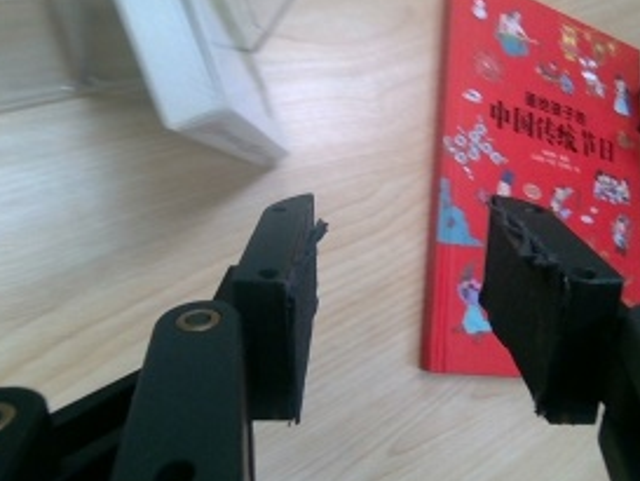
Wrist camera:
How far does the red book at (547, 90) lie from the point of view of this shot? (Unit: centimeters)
The red book at (547, 90) sits about 32.3 cm away.
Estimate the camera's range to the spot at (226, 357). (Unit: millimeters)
66 mm or so.
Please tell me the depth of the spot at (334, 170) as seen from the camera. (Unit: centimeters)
It's 27.0 cm away.
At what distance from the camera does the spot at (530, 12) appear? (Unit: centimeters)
32.6 cm, roughly.
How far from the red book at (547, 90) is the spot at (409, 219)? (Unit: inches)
That's roughly 5.4 in.
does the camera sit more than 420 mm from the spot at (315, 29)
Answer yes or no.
No.
